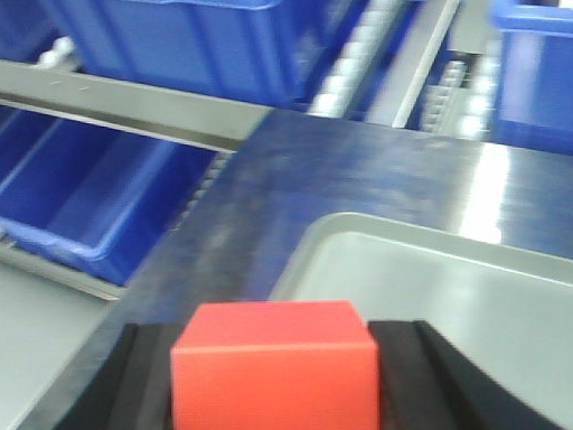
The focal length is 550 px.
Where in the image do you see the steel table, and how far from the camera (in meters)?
(285, 184), 0.492 meters

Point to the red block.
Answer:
(274, 398)

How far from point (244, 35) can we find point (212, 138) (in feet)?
0.571

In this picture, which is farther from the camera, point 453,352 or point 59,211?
point 59,211

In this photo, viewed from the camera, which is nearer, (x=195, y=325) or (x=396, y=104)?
(x=195, y=325)

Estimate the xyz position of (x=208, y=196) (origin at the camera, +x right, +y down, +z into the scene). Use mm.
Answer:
(-70, -17, 498)

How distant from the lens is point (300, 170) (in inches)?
19.78

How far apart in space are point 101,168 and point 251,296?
3.316ft

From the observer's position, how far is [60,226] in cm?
128.1

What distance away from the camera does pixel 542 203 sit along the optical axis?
436mm

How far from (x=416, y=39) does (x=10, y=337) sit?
1.231m

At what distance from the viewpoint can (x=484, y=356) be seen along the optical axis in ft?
1.162

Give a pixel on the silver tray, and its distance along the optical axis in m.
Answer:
[498, 318], 0.369 m

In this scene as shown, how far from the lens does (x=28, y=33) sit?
864 millimetres

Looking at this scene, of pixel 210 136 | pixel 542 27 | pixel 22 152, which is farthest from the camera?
pixel 22 152

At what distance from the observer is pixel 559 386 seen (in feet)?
1.101

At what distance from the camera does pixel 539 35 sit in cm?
41.0

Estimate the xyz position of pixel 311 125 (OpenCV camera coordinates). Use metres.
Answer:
(0.025, -0.088, 0.545)

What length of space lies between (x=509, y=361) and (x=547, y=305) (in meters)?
0.051

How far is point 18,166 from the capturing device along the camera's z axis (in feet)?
4.015
